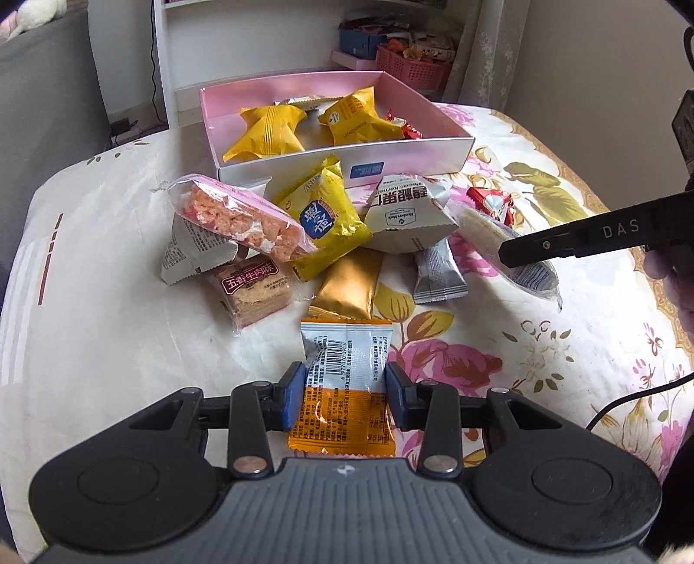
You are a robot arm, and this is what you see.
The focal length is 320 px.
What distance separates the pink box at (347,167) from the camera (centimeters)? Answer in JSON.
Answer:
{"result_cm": 25}
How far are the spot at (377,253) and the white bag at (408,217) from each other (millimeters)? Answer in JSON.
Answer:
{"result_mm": 40}
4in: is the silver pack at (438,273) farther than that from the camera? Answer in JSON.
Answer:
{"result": true}
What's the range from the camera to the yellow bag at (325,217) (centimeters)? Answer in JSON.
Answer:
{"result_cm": 21}
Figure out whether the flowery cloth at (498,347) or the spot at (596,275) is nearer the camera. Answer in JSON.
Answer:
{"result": "flowery cloth at (498,347)"}
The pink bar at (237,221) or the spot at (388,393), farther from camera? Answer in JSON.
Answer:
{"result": "pink bar at (237,221)"}
